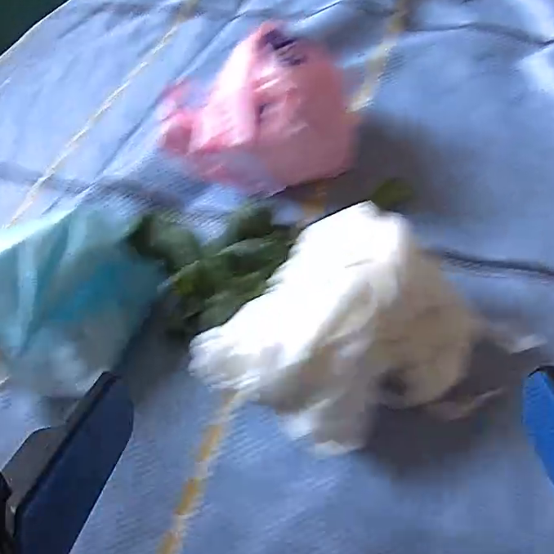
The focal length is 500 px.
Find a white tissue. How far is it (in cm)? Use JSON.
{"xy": [359, 323], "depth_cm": 13.4}
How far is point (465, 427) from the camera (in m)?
0.151
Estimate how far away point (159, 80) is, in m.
0.283
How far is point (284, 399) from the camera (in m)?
0.133
